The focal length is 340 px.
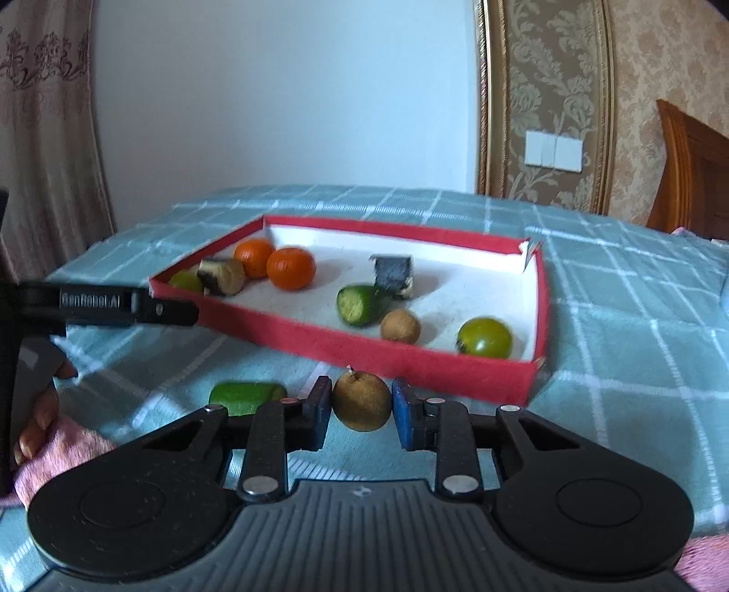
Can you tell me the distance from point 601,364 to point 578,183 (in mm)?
783

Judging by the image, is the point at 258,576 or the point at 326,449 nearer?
the point at 258,576

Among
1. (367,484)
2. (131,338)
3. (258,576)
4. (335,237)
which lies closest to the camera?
(258,576)

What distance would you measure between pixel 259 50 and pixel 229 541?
41.28 inches

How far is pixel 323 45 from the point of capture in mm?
716

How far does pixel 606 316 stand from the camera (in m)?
0.25

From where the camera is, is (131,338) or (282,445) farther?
(131,338)

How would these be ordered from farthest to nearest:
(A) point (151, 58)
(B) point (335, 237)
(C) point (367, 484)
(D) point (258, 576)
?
(A) point (151, 58) > (B) point (335, 237) > (C) point (367, 484) > (D) point (258, 576)

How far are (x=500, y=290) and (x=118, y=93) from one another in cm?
129.1

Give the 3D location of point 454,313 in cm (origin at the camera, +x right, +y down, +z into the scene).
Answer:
(7.4, 0.7, 26.3)

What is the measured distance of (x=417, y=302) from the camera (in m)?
0.28

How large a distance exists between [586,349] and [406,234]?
210 millimetres

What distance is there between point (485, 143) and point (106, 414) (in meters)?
0.86

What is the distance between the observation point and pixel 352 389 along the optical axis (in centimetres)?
13.3

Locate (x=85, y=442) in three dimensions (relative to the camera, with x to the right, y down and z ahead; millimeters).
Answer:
(-156, 79, 133)

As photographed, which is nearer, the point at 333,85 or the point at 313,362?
the point at 313,362

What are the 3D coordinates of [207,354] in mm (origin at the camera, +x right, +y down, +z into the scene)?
(-112, 37, 230)

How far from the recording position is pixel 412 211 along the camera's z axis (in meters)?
0.51

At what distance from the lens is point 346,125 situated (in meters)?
0.83

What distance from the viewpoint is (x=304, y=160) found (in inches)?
34.95

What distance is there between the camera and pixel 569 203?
2.555 feet

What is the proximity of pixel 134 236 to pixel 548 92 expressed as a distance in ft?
3.22

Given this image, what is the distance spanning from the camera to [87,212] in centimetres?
88.0
